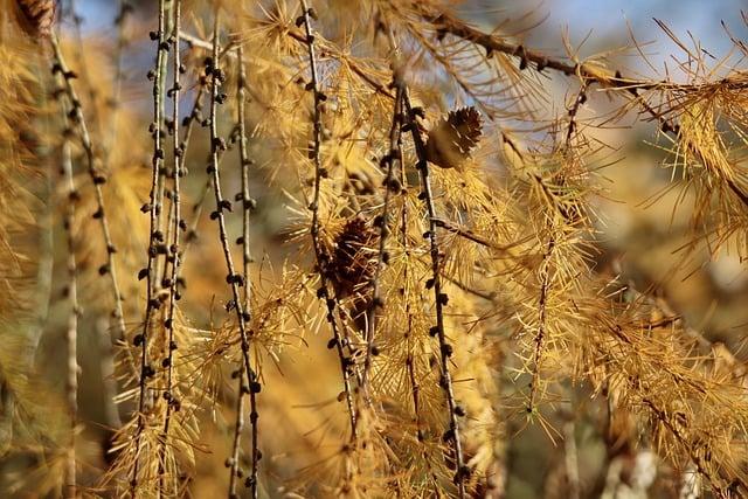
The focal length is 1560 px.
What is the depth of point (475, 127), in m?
0.610
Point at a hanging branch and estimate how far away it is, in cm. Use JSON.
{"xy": [548, 255], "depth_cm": 61.2}
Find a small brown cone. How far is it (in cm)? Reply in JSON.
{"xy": [454, 138], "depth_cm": 61.3}
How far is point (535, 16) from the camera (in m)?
0.594
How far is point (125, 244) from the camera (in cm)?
90.4
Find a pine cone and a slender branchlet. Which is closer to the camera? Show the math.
Pine cone: pixel (353, 257), depth ≈ 63.7 cm
Slender branchlet: pixel (95, 180), depth ≈ 73.3 cm
Comparison: 63.7 < 73.3
Closer to the camera: pine cone
